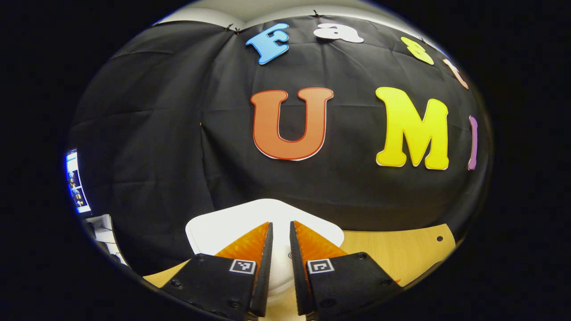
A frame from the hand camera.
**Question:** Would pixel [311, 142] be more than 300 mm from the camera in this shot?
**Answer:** Yes

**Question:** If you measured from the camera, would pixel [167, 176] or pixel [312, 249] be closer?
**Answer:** pixel [312, 249]

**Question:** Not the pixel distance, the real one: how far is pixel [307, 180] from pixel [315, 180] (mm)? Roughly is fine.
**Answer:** 27

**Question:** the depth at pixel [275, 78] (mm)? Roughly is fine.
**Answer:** 483

